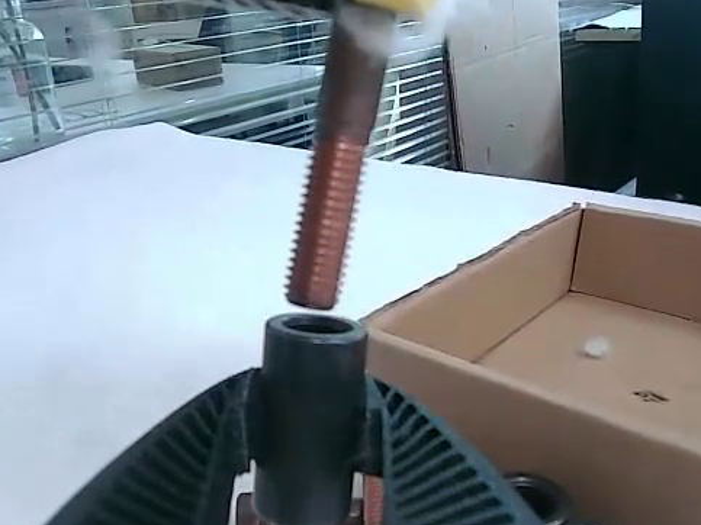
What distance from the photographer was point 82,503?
0.283 feet

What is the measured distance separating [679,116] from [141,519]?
0.688m

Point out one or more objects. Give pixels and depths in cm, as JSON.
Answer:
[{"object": "black sleeve", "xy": [314, 347], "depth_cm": 11.5}]

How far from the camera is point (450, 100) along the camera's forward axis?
1.109m

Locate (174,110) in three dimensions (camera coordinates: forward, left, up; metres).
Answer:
(0.842, 0.225, 0.194)

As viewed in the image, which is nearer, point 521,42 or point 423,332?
point 423,332

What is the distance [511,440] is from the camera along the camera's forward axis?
0.169 meters

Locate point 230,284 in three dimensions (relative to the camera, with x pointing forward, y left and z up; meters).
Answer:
(0.346, 0.064, -0.012)

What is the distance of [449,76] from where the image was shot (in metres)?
1.086

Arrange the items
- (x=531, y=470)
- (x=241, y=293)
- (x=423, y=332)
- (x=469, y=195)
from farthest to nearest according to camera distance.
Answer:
(x=469, y=195)
(x=241, y=293)
(x=423, y=332)
(x=531, y=470)

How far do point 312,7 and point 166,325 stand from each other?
227 millimetres

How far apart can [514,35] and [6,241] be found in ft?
3.233

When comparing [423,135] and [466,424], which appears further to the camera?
[423,135]

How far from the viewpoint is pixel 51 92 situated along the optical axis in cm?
77.3

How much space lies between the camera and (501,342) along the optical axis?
26.9 centimetres

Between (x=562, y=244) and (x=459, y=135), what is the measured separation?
2.833 feet

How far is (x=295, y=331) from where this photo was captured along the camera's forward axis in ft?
0.413

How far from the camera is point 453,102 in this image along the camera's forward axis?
1096 millimetres
